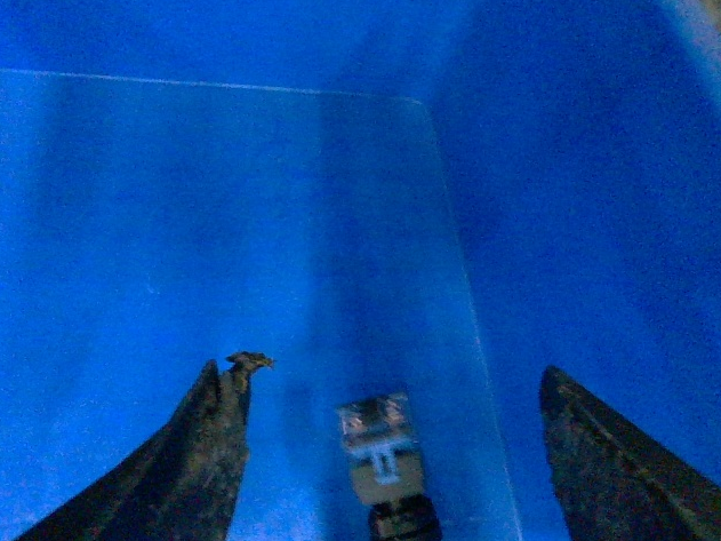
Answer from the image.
(1) Report the depth difference of the blue bin located at (165, 201) with respect to the point at (637, 468). A rough figure will do.
Solution: 8 inches more distance.
(2) Work out how far the point at (250, 81) is from the camera's viewpoint. A rough figure will do.
Solution: Roughly 12 inches from the viewpoint.
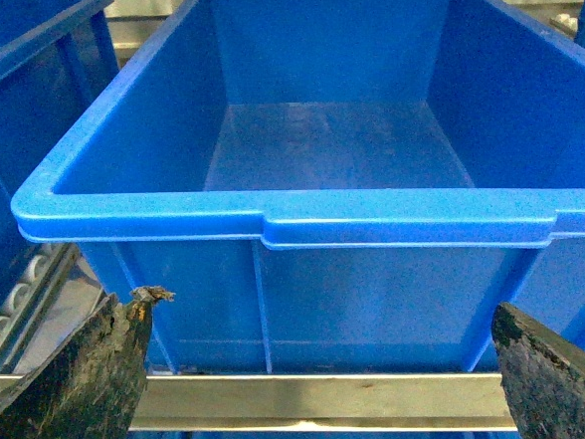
(3) Work out how far the point at (196, 270) is from the camera's viewpoint. A rough figure will do.
Solution: Roughly 8 inches from the viewpoint.
